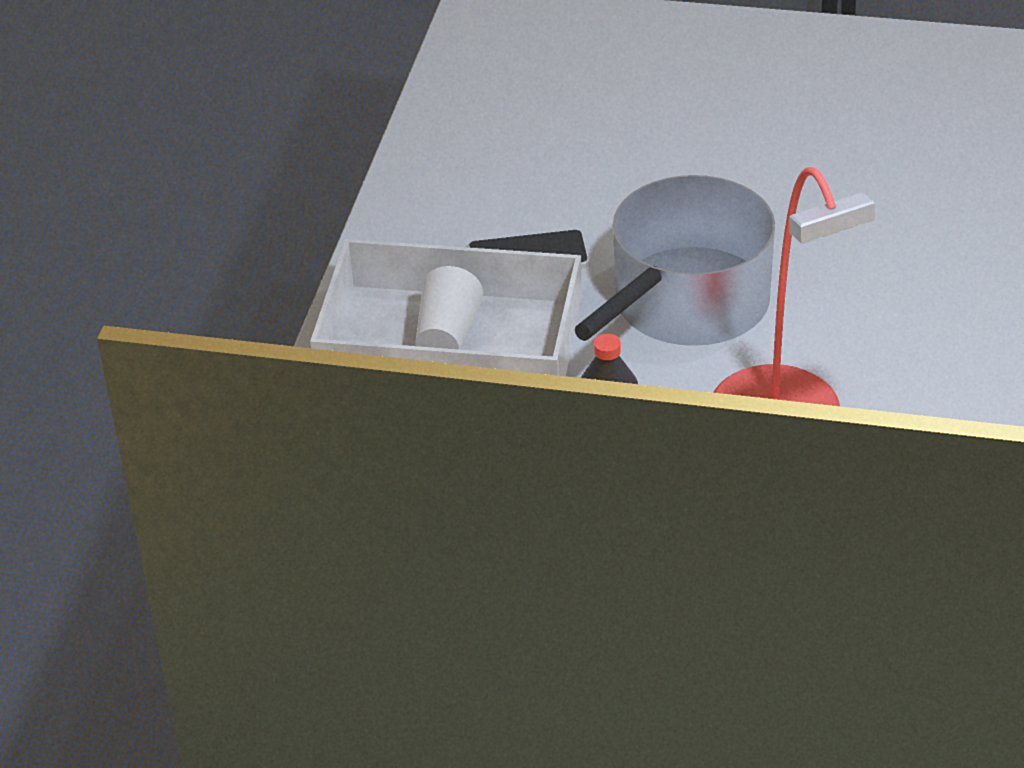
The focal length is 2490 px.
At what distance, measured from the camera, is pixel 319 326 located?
3.01 metres

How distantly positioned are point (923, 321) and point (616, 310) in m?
0.42

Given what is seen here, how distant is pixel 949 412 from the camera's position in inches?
116.53

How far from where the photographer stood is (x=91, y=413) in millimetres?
4041

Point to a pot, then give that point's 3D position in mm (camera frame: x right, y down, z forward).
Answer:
(690,243), at (230, -181, 3206)

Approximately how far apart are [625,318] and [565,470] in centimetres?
71.2

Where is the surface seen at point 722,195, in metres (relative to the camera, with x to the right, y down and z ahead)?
(0.266, -0.238, 3.146)

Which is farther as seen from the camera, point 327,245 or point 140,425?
point 327,245

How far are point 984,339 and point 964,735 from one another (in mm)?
662

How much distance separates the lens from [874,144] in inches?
132.56

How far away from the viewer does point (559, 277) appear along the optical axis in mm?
3114

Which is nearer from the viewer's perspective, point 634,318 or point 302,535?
point 302,535

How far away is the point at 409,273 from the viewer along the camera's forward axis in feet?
10.33

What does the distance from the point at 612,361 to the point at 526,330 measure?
1.143 ft

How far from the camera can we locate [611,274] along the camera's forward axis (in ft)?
10.44

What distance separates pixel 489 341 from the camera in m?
3.09

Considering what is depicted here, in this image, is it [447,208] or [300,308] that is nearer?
[447,208]

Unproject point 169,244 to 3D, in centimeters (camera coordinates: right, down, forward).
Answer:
(-60.1, -24.5, 436.8)
